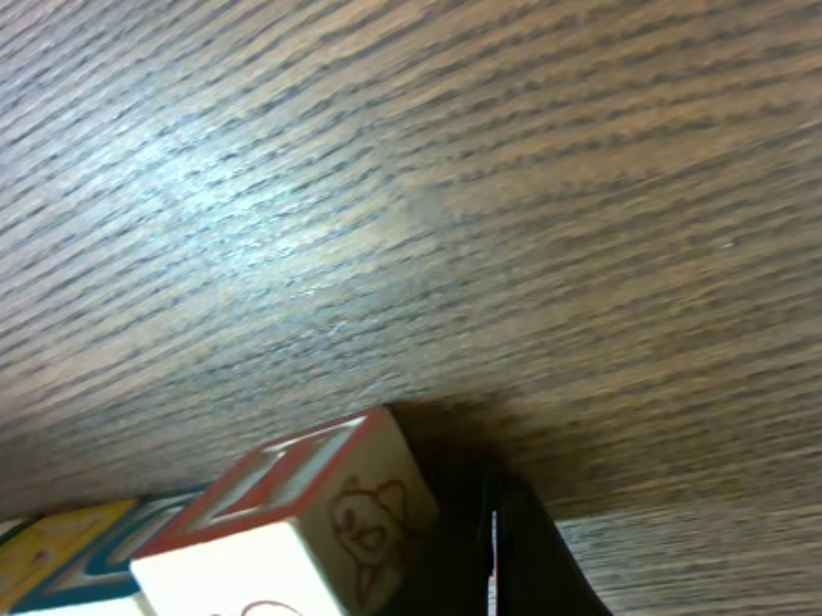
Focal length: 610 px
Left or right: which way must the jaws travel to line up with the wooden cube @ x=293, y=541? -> Left.
